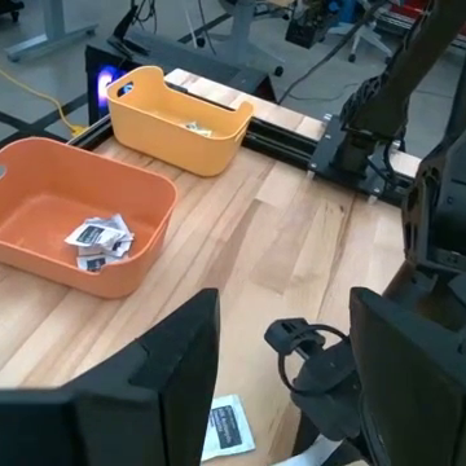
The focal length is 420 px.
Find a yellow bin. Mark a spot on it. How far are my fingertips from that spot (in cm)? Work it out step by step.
Where the fingertips would meet: pixel (288, 310), depth: about 11.0 cm
Yellow bin: pixel (177, 141), depth: about 59.0 cm
Forward = object depth - fingertip depth = 59.0 - 11.0 = 48.0 cm
Right of the fingertips: about -11.0 cm
Down from the fingertips: about -15.3 cm
Straight-line distance = sqrt(forward^2 + right^2 + down^2) = sqrt(48.0^2 + (-11.0)^2 + (-15.3)^2) = 51.6 cm
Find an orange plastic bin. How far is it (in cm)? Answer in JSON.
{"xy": [45, 185], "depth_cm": 51.6}
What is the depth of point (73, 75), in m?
2.404
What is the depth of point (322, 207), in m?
0.636
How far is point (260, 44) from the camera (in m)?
3.269
